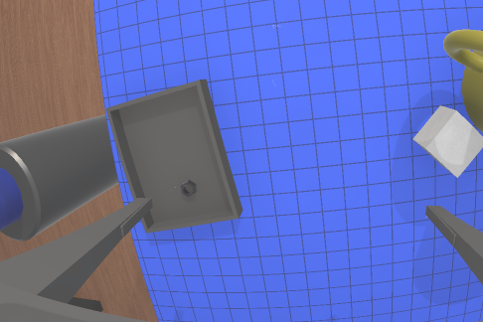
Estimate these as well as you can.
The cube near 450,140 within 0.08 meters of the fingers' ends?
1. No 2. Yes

1.

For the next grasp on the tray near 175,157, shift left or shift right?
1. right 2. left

2.

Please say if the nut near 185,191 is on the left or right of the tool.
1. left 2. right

1.

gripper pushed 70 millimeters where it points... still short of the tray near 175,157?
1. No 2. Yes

2.

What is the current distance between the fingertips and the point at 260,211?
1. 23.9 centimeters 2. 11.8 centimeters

2.

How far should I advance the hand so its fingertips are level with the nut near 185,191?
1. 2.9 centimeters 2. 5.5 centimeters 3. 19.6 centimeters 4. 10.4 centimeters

4.

